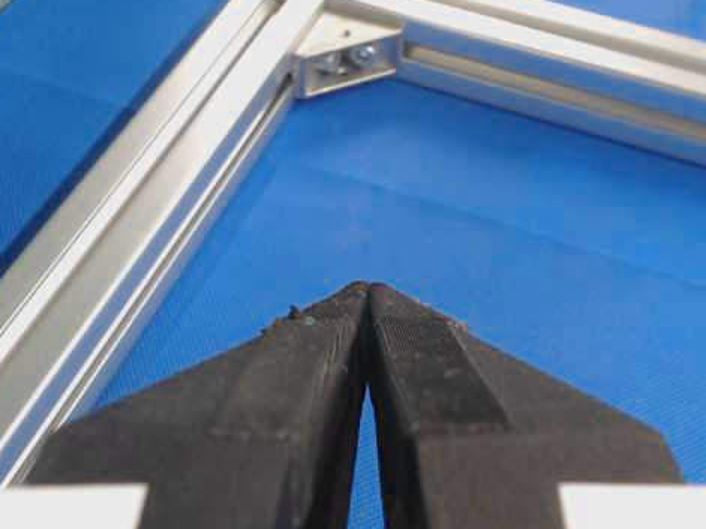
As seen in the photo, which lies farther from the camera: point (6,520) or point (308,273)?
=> point (308,273)
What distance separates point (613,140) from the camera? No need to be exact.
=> 0.33 meters
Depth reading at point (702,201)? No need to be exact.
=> 0.32 meters
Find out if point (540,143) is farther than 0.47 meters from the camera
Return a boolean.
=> false
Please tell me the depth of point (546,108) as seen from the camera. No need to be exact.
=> 0.33 meters
